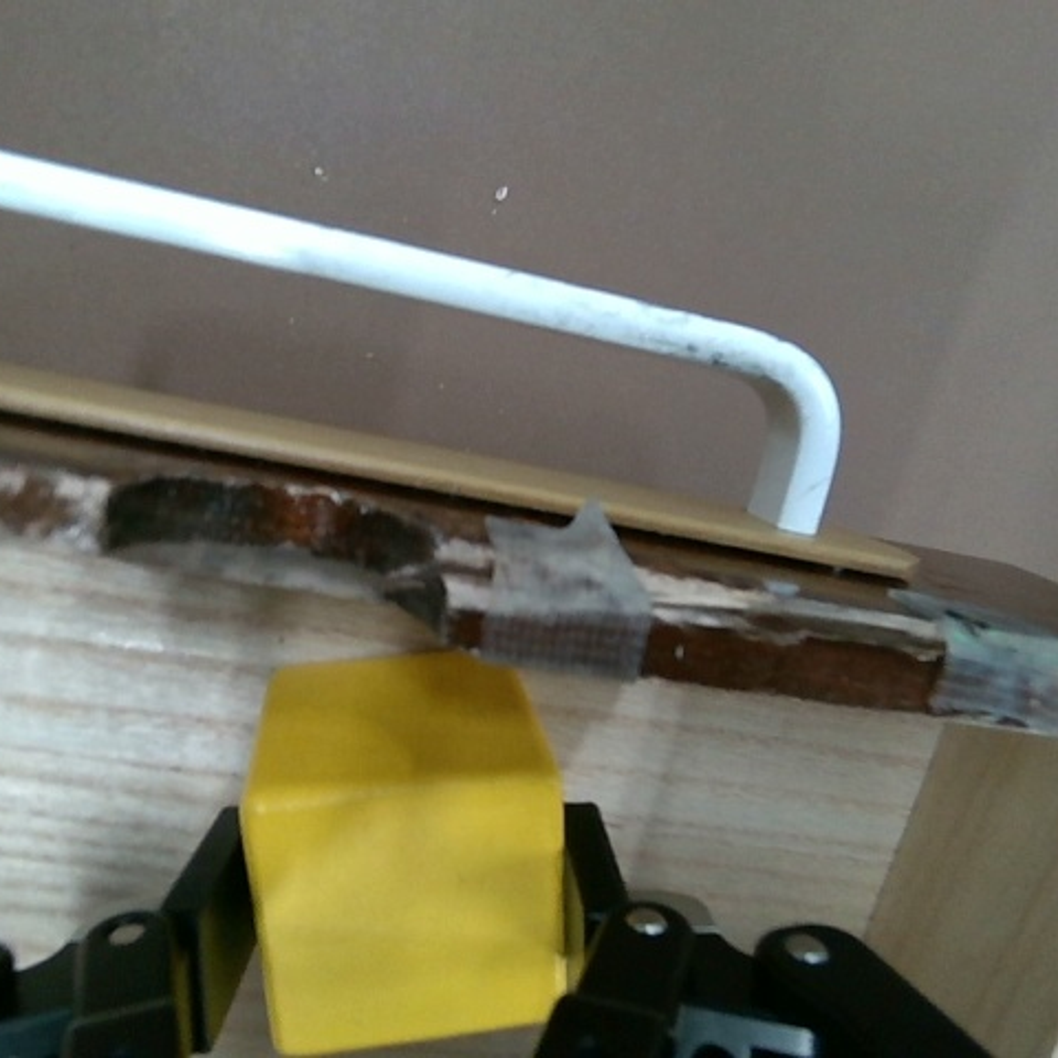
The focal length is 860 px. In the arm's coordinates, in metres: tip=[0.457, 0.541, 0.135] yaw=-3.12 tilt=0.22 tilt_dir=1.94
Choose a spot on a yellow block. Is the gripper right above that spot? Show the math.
Yellow block: pixel (395, 849)
Going straight down, the gripper lands at: (409, 842)
Error right in the picture ≈ -0.003 m
Error up in the picture ≈ 0.018 m
Picture right, in the arm's axes = (cos(yaw), sin(yaw)) = (cos(-3.12), sin(-3.12)) = (-1.000, -0.022)
Picture up, in the arm's axes = (-sin(yaw), cos(yaw)) = (0.022, -1.000)
Move = error right × picture right + error up × picture up = -0.003 × (-1.000, -0.022) + 0.018 × (0.022, -1.000) = (0.003, -0.018) m
Target = tip + move = (0.457, 0.541) + (0.003, -0.018) = (0.460, 0.523) m
Distance to move = √(0.003² + (-0.018)²) = 0.018 m
Lined up (within 0.02 m)? 0.018 < 0.02, so yes
